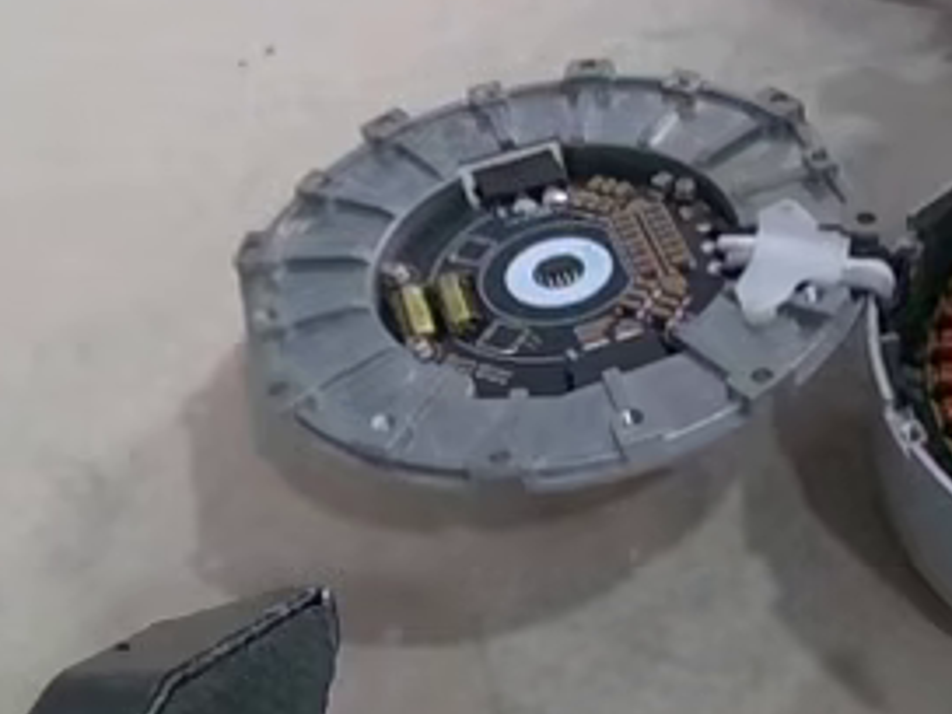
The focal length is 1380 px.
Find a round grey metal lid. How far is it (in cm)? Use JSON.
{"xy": [491, 299], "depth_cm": 20.5}
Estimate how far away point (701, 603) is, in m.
0.20
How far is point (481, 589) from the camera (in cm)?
20.7
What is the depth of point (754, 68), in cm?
28.0
